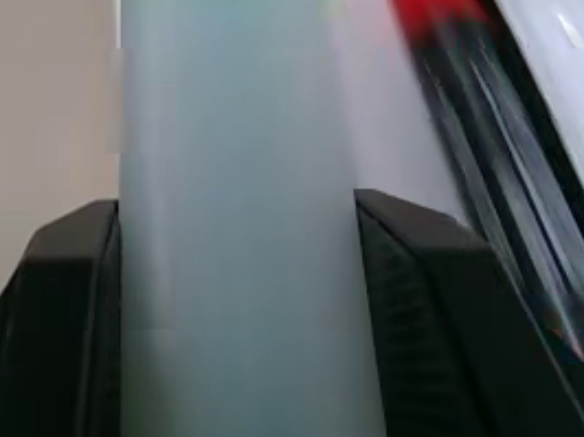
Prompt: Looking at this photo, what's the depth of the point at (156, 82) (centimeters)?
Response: 9.6

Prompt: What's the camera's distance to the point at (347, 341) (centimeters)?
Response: 8.3

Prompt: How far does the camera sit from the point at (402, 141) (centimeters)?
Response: 19.0

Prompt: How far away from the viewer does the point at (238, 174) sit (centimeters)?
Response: 9.1

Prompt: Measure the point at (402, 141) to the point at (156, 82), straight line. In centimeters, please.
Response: 10.1

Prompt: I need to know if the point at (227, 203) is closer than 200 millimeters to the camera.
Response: yep

